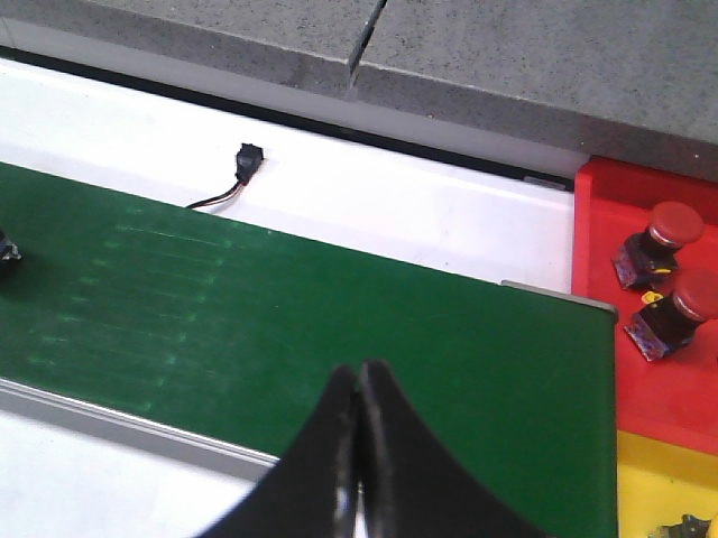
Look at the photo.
> Give the along-axis distance from the fingertip plane to the red plastic tray at x=601, y=280. Give it in centimetres. Tell me briefly.
31.6 cm along the approach axis.
> In the image from the wrist camera, what shift lines the gripper up on the yellow plastic tray at x=650, y=492? Give it in centimetres. Reply in plain English.
18.6 cm right and 19.5 cm down in the end effector's frame.
> How far forward of the tool tip is the yellow plastic tray at x=650, y=492, along the tool axis? Give it in centimetres. Tell me briefly.
17.8 cm ahead.
> How far to the side of the end effector does the red plastic tray at x=601, y=280 lie? Give it in centimetres. Tell me briefly.
20.0 cm right or so.
